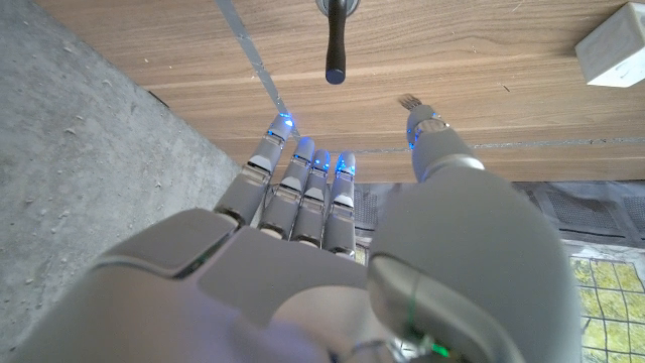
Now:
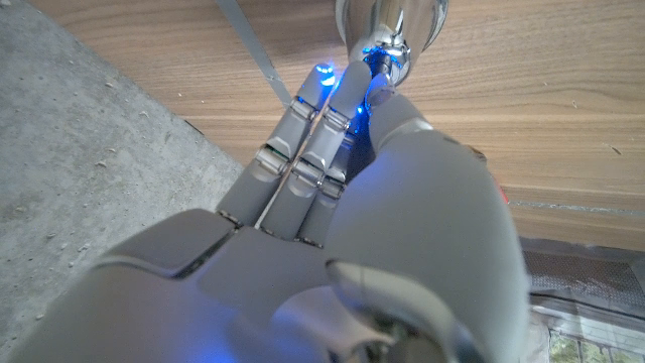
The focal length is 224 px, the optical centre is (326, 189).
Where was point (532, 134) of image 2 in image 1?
[451, 78]
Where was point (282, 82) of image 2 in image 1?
[251, 40]
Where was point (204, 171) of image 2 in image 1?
[172, 145]
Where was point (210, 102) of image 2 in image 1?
[178, 67]
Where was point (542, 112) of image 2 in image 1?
[455, 58]
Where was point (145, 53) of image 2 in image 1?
[110, 14]
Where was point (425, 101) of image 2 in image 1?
[373, 53]
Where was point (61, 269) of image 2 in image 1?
[45, 235]
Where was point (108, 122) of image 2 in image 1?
[71, 88]
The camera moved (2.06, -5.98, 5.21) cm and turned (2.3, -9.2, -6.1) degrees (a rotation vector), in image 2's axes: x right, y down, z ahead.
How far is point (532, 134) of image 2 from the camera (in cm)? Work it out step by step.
Same point in image 1: (451, 78)
Lens distortion: small, but non-square pixels can throw off triangulation
Depth by eye ≈ 25.6 cm
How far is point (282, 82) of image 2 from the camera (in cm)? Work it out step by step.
Same point in image 1: (251, 40)
Lens distortion: small, but non-square pixels can throw off triangulation
Depth by eye ≈ 25.9 cm
